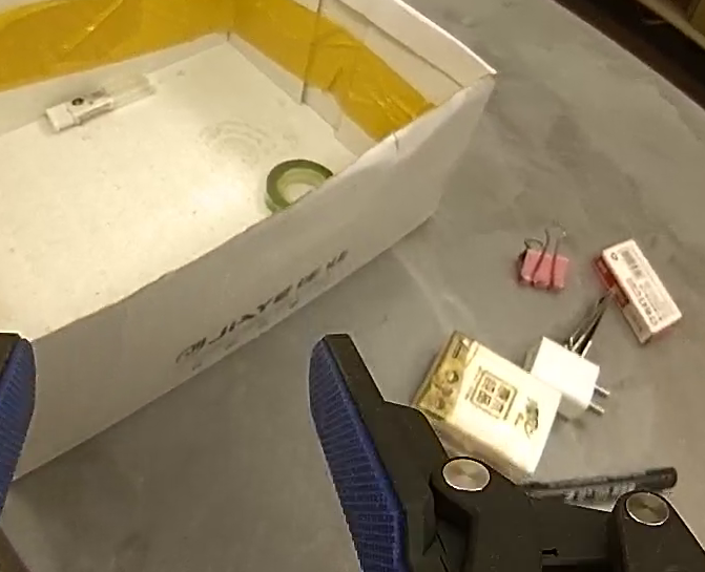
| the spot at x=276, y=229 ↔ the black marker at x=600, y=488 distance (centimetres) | 24.0 |
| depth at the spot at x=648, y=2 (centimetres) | 138.9 |
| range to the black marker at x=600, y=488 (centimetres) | 33.9 |
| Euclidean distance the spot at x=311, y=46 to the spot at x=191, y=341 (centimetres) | 23.5 |
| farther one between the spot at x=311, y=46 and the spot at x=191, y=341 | spot at x=311, y=46 |
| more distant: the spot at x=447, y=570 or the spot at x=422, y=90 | spot at x=422, y=90 |
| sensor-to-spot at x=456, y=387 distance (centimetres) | 33.1 |
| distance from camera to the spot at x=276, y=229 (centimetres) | 25.0 |
